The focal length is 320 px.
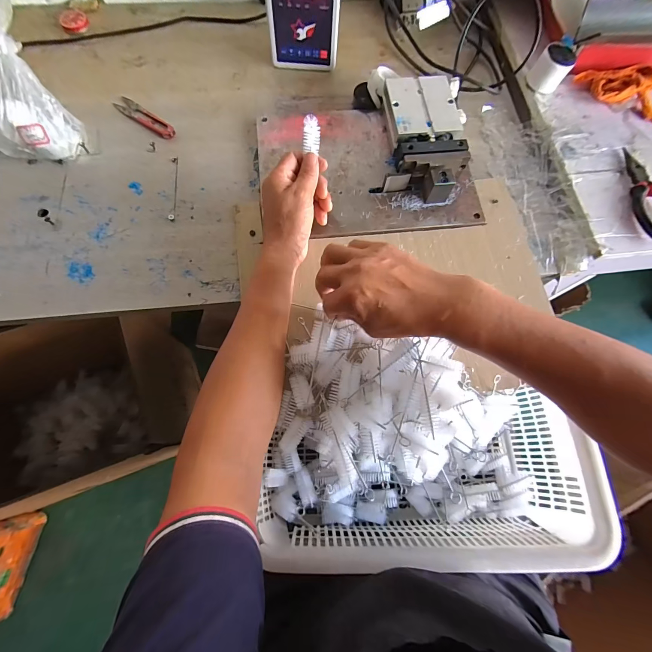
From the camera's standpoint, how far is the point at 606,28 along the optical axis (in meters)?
0.503

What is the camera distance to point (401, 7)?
597 mm

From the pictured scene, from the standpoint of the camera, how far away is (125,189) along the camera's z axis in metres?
0.475

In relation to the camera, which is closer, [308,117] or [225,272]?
[308,117]

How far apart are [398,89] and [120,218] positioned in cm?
45.7

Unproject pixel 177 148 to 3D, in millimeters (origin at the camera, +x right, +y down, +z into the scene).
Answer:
(-233, -279, 506)

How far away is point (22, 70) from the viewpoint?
42.5 centimetres

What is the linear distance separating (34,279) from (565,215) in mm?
752

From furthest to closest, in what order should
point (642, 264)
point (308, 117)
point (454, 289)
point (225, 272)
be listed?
point (642, 264) > point (225, 272) > point (308, 117) > point (454, 289)

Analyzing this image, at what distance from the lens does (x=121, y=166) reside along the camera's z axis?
48.9 cm

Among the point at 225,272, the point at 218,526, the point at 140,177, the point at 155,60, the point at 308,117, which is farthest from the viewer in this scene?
the point at 155,60

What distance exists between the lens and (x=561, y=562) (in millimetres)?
330

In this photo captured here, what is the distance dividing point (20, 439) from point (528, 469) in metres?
1.262

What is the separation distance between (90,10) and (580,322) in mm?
1945

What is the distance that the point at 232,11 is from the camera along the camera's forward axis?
61.5 cm

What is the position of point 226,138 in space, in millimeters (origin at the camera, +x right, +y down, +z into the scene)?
(-159, -299, 515)

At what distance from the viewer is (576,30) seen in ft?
1.614

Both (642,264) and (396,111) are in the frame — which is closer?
(396,111)

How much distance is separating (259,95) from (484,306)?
0.525 m

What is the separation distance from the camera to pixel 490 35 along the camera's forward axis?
2.009 ft

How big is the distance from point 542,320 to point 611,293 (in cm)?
161.3

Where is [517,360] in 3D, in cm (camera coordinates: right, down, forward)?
(15.7, 2.8, 26.4)
